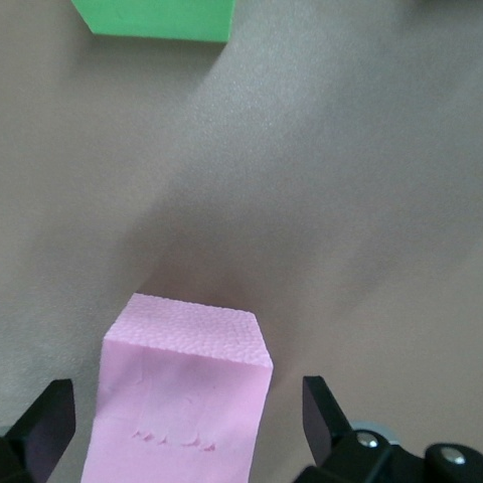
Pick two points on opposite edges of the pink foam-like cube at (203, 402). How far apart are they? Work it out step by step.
True span: about 5.8 cm
Endpoints: (99, 386), (261, 411)
Apparent span = sqrt((261 - 99)^2 + (411 - 386)^2) = 164 px
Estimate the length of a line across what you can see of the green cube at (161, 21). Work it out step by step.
True span: about 6.1 cm
Endpoints: (85, 21), (231, 21)
Apparent span = 231 - 85 = 146 px
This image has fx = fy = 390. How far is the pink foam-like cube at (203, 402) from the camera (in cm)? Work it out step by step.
Depth = focal length * true span / apparent span = 390 * 5.8 / 164 = 13.8 cm
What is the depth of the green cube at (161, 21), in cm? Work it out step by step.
Depth = focal length * true span / apparent span = 390 * 6.1 / 146 = 16.3 cm
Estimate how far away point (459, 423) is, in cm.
20.3
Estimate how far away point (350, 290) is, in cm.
19.3
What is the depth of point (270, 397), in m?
0.199
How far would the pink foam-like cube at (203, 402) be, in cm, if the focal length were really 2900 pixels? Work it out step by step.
Depth = focal length * true span / apparent span = 2900 * 5.8 / 164 = 102.6 cm
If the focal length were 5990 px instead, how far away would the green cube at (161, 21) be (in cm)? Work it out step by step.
Depth = focal length * true span / apparent span = 5990 * 6.1 / 146 = 250.3 cm
